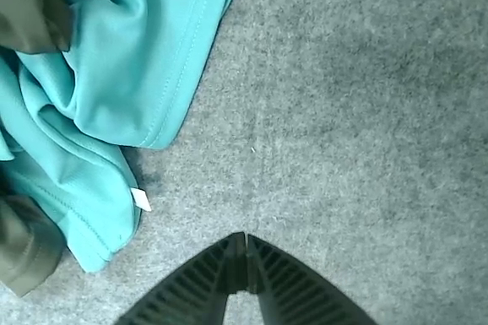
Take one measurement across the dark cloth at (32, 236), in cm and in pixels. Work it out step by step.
Real span ≈ 5.5 cm
Edges: (32, 199), (32, 289)
Span in the image = 289 - 199 = 90 px
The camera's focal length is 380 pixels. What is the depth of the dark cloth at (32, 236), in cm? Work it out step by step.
Depth = focal length * real span / span in the image = 380 * 5.5 / 90 = 23.2 cm
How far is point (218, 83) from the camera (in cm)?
21.6
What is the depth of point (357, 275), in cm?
23.8
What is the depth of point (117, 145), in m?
0.220
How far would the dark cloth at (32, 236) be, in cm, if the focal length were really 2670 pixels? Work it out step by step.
Depth = focal length * real span / span in the image = 2670 * 5.5 / 90 = 163.2 cm
